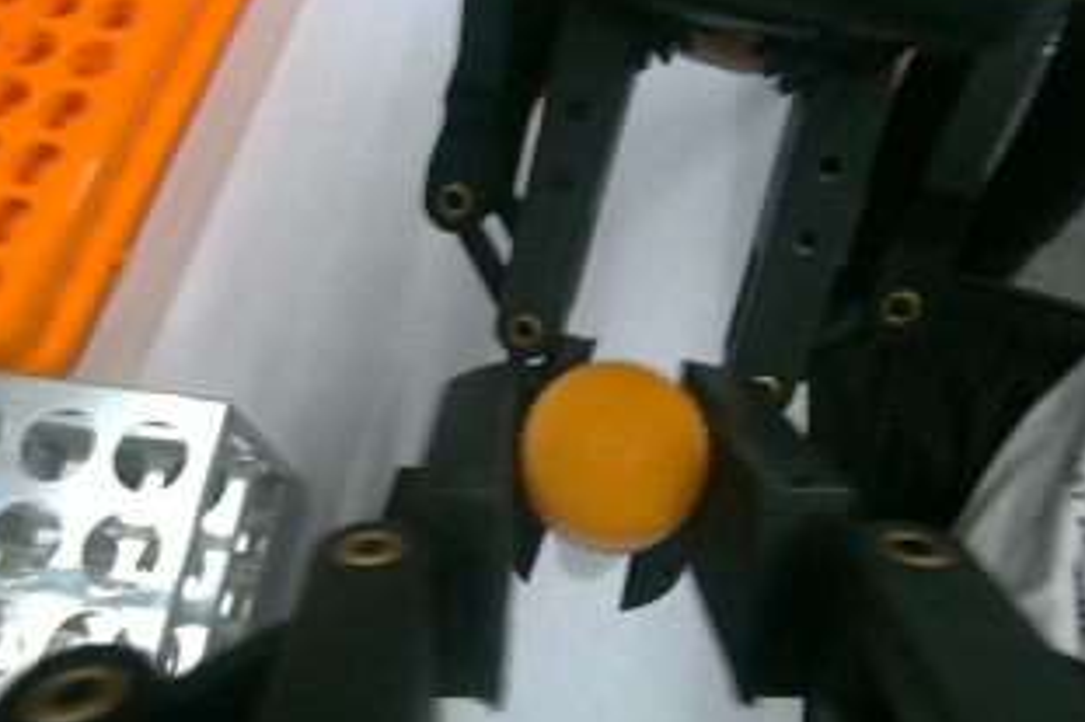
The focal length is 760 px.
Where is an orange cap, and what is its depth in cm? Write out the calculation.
Position in the image: (615, 455)
Endpoints: (521, 456), (706, 456)
Span in pixels = 706 − 521 = 185 px
Real span ≈ 2.2 cm
Depth = focal length × real span ÷ span in pixels = 760 × 2.2 ÷ 185 = 9.0 cm
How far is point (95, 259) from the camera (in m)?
0.260
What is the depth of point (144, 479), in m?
0.186
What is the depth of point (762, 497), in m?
0.074
